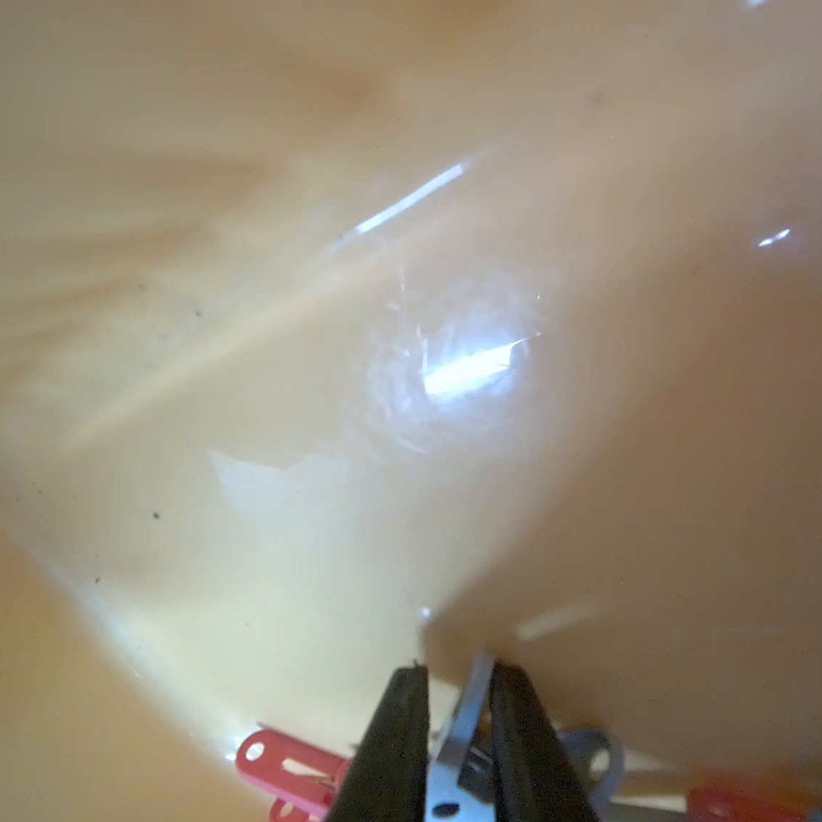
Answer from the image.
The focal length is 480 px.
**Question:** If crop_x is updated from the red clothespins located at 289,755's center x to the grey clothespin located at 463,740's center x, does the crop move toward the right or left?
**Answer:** Right

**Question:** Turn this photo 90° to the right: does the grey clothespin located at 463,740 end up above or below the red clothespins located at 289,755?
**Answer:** Below

